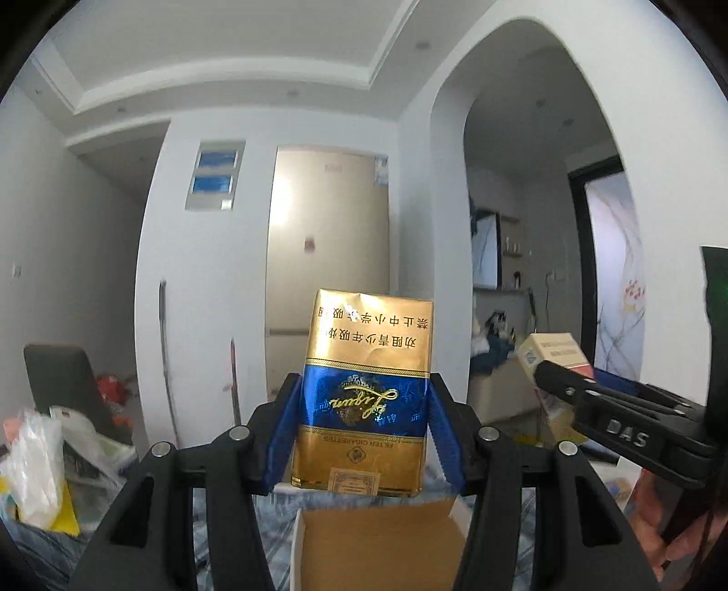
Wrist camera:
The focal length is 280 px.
In the comparison between the spot at pixel (x=452, y=153) and the spot at pixel (x=392, y=251), the closer to the camera is the spot at pixel (x=452, y=153).
The camera is separated from the spot at pixel (x=381, y=450) by 0.10 m.
The spot at pixel (x=255, y=333) sits 1.51 m from the camera.
The distance from the spot at pixel (x=392, y=251) to the spot at pixel (x=381, y=450) is 1.73 m.
In camera coordinates, the spot at pixel (x=505, y=309) has a depth of 1.97 m.
The estimated depth of the spot at pixel (x=308, y=349) from the camera is 0.11 m.
The range from the camera to the spot at pixel (x=221, y=428) is 1.43 m.
